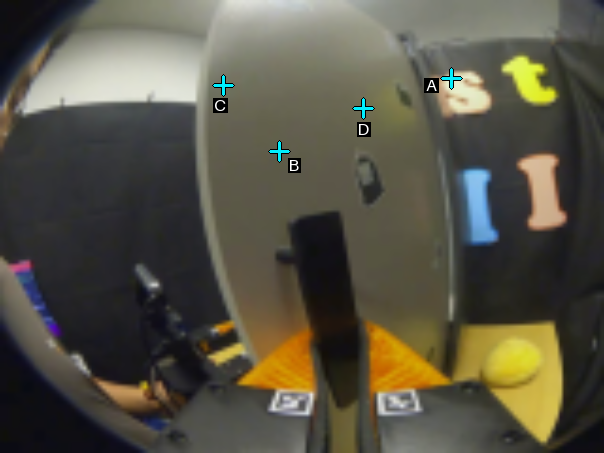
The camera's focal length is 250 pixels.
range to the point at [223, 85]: 110 mm.
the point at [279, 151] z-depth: 136 mm.
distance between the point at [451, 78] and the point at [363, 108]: 871 mm.
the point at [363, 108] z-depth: 199 mm.
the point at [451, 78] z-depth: 665 mm.
